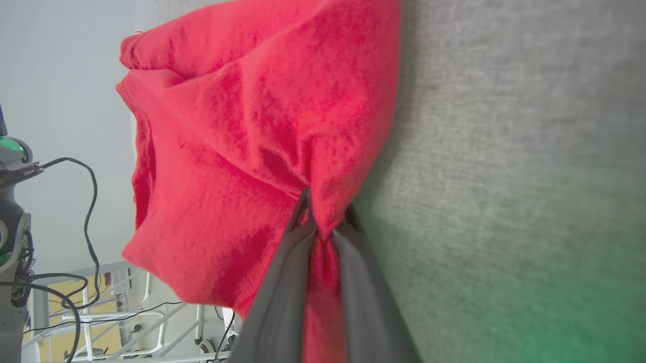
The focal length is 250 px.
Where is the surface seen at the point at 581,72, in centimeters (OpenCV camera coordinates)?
(5.5, -2.2, 4.9)

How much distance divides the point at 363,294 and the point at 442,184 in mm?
39

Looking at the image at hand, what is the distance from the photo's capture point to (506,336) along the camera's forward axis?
0.220 feet

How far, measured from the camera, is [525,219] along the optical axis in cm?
6.0

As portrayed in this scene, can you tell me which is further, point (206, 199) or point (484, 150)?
point (206, 199)

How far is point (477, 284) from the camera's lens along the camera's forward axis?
7.0cm

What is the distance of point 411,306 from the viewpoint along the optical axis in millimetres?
86

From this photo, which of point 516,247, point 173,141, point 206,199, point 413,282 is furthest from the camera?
point 173,141

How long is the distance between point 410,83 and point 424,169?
0.086ft

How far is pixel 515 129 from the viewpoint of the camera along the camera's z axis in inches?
2.30

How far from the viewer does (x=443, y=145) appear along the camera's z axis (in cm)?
7.0

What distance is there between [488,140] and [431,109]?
0.02m

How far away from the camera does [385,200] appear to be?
0.09 metres

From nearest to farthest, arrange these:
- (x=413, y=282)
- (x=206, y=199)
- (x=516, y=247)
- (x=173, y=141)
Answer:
1. (x=516, y=247)
2. (x=413, y=282)
3. (x=206, y=199)
4. (x=173, y=141)

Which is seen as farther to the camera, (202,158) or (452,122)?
(202,158)

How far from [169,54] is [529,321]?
212mm

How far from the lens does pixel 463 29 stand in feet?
0.20

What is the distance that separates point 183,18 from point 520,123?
17.7cm

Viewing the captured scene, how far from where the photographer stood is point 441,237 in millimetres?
75

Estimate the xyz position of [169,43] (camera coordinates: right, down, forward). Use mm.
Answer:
(-96, -84, 151)

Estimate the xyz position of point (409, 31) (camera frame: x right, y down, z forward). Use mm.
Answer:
(26, -43, 71)
